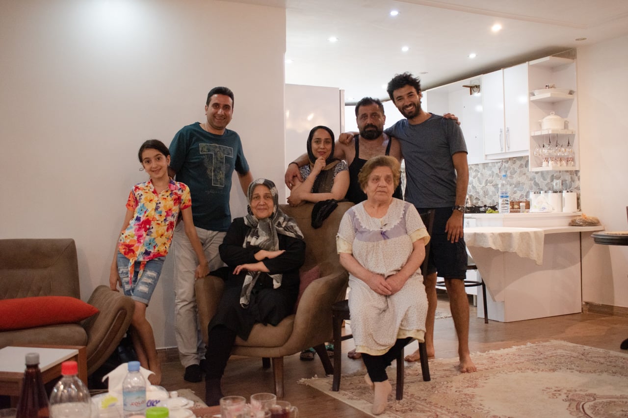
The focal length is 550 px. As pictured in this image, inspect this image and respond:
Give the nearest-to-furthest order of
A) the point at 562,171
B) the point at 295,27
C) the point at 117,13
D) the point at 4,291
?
1. the point at 4,291
2. the point at 117,13
3. the point at 295,27
4. the point at 562,171

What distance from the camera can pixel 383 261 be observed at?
278cm

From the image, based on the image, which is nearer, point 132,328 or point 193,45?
point 132,328

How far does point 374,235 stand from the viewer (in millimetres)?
2812

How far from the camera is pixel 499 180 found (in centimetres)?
632

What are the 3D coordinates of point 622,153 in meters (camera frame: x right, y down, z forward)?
(2.85, -0.51, 5.05)

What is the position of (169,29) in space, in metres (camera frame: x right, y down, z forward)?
(-0.99, -1.23, 3.74)

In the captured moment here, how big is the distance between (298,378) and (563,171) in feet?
12.5

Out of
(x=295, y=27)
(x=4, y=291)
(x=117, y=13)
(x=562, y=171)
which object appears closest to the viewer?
(x=4, y=291)

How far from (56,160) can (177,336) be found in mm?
1360

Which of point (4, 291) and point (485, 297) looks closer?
point (4, 291)

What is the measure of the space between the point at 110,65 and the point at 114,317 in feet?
5.81

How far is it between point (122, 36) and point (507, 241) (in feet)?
10.8

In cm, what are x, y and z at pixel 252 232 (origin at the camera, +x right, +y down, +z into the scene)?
(-35, 14, 314)

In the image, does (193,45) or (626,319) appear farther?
(626,319)

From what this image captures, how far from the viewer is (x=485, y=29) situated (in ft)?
15.6

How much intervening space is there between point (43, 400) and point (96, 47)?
2.70 m

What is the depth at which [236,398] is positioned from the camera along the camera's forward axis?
1.53 meters

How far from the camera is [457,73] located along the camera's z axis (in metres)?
6.34

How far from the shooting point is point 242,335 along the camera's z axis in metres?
2.77

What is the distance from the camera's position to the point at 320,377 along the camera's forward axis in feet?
10.4

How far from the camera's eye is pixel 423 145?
333cm

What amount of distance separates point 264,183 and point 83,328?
48.2 inches
